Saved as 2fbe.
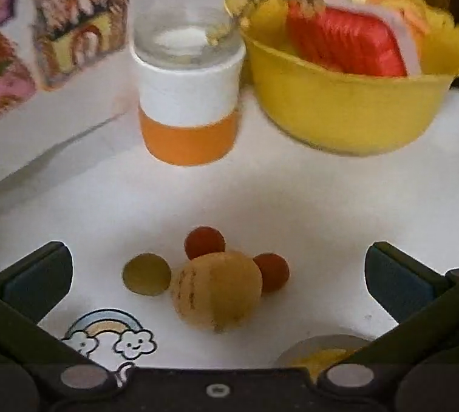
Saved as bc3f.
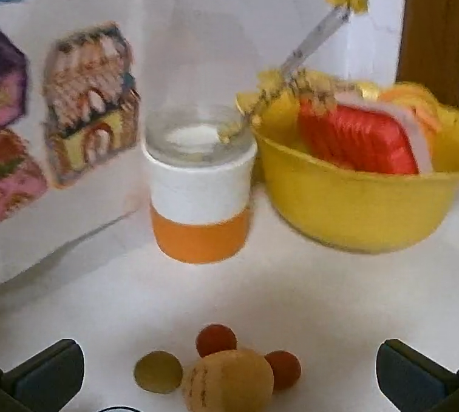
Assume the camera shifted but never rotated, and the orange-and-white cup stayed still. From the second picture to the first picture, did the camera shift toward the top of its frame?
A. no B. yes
A
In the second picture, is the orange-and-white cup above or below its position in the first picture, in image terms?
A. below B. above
A
